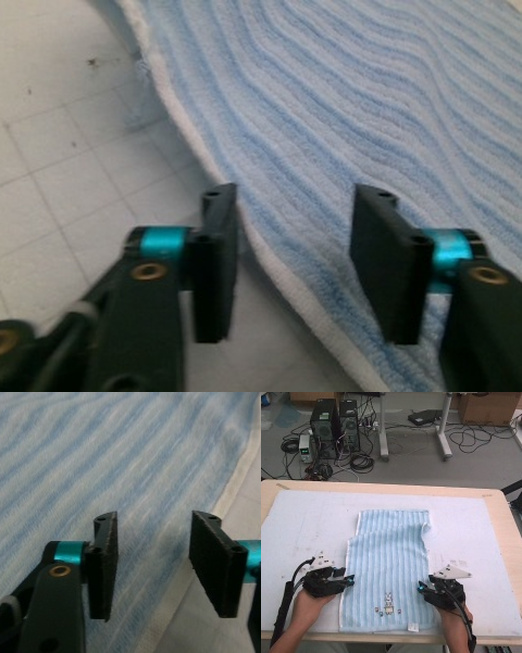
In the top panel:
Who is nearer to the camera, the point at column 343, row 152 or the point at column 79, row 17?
the point at column 343, row 152
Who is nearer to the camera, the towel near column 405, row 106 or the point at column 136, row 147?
the point at column 136, row 147
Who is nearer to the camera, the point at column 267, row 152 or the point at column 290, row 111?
the point at column 267, row 152
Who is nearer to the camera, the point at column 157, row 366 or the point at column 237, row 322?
the point at column 157, row 366
